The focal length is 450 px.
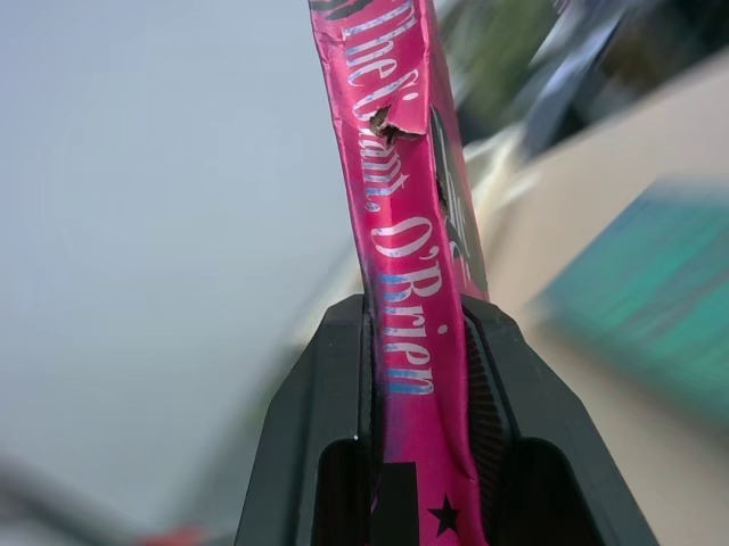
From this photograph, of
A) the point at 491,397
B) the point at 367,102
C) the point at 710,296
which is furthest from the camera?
the point at 710,296

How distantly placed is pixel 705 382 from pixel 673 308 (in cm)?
7.0

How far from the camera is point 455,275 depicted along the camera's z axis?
0.260 feet

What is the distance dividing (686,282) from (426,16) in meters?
0.328

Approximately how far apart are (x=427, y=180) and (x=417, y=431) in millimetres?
44

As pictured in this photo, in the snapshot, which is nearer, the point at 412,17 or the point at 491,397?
the point at 491,397

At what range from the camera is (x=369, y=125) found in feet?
0.290

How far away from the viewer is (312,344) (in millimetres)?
75

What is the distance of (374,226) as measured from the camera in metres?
0.082

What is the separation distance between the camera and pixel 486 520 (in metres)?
0.065

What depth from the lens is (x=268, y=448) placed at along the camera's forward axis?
0.198 feet

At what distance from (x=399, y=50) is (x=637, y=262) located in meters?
0.360

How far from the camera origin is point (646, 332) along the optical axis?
0.321 m

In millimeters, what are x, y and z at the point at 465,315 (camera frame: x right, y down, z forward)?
(18, 7, 82)

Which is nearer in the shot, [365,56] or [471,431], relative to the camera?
[471,431]

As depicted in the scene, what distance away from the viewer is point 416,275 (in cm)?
7.9

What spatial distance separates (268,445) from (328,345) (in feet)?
0.063

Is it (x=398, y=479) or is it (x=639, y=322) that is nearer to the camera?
(x=398, y=479)

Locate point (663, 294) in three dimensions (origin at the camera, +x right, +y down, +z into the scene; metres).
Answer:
(0.224, 0.014, 0.337)

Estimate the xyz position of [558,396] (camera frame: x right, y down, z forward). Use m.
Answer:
(0.027, 0.017, 0.064)

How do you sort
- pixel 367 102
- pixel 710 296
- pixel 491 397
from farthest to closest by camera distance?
pixel 710 296, pixel 367 102, pixel 491 397

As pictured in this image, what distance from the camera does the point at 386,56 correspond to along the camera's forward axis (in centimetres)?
9.5
